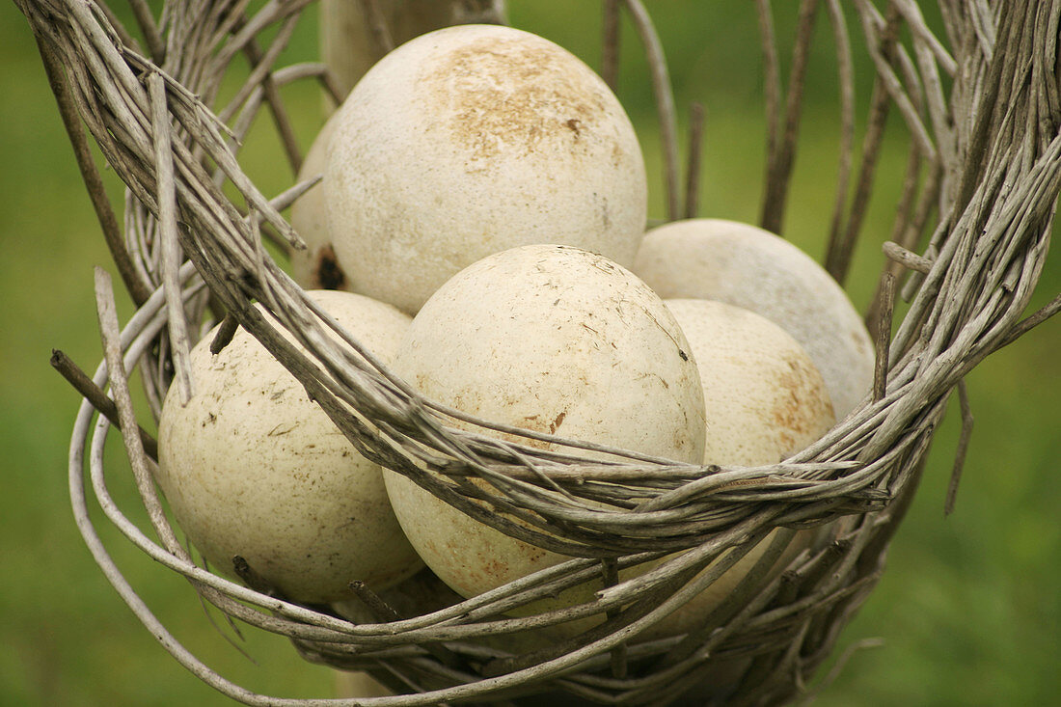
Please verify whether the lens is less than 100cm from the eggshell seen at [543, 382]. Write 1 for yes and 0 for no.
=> 1
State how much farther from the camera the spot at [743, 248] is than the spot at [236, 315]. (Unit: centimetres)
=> 24.4cm
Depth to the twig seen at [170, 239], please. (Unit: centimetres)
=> 46.0cm
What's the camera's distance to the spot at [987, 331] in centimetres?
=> 51.5cm
